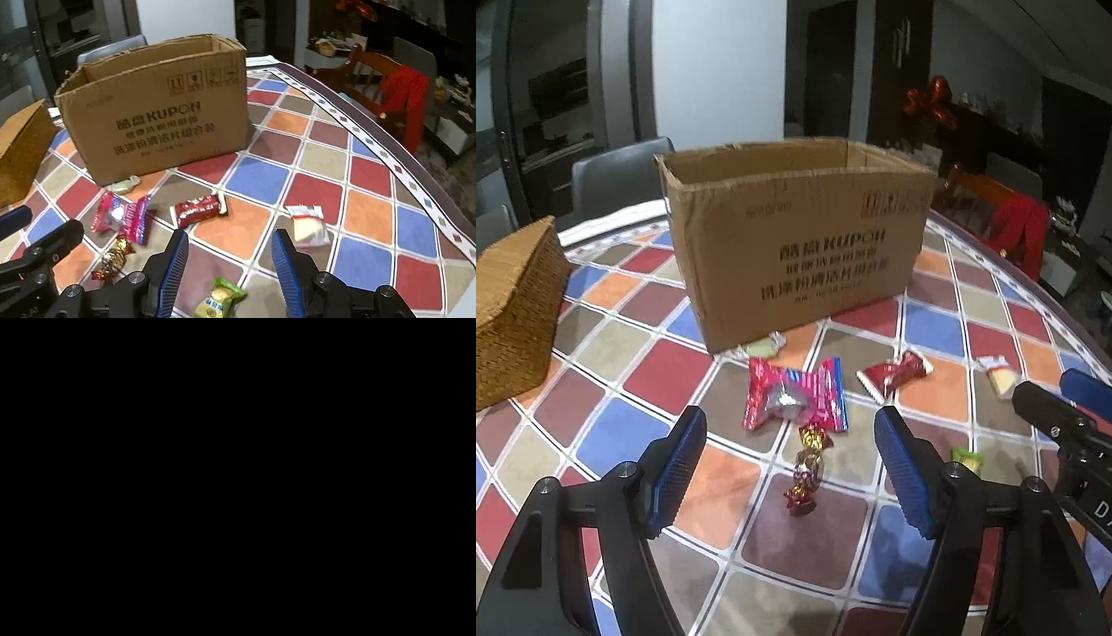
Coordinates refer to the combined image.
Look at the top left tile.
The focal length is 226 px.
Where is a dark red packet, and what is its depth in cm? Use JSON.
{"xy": [198, 210], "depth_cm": 23.9}
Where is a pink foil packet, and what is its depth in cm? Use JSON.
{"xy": [121, 214], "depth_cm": 22.4}
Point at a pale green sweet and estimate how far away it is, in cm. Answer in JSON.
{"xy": [124, 185], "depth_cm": 28.1}
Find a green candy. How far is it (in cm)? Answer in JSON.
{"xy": [219, 302], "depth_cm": 16.9}
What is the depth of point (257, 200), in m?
0.26
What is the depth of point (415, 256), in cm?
18.3
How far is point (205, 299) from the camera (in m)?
0.17
